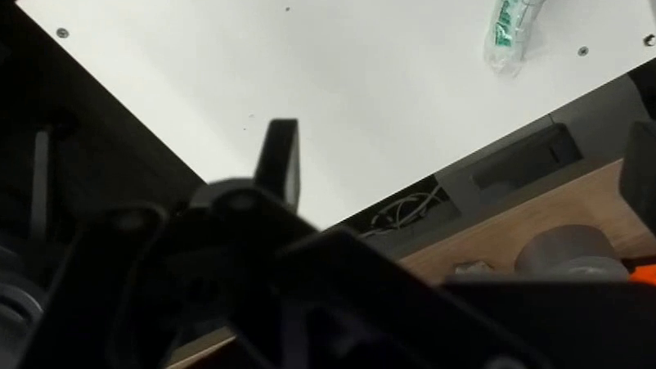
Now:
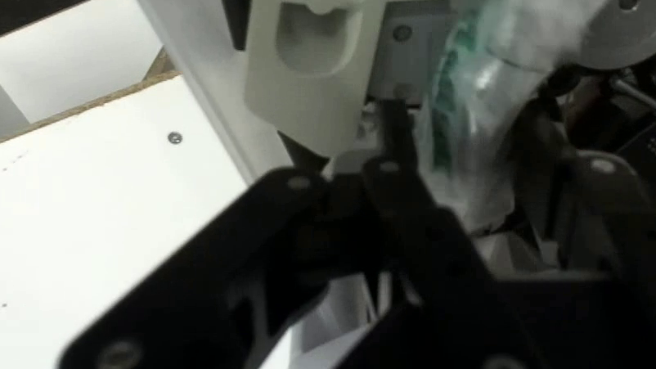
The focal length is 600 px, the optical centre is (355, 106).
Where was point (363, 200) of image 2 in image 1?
on the gripper
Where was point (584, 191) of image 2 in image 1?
on the gripper
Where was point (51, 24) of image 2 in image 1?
out of view
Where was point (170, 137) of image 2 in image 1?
out of view
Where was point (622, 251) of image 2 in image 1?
on the gripper
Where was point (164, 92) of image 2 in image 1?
out of view
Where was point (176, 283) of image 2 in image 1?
on the gripper
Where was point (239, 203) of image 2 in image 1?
on the gripper
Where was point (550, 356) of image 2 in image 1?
on the gripper
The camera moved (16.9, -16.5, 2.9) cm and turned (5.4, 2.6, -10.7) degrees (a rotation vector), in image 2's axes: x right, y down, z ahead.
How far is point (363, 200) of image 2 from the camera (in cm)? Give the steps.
Same point in image 1: it moves with the camera, so can't triangulate
Depth by eye ≈ 12.2 cm
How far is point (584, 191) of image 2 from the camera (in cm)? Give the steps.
Same point in image 1: it moves with the camera, so can't triangulate
Depth by eye ≈ 11.8 cm
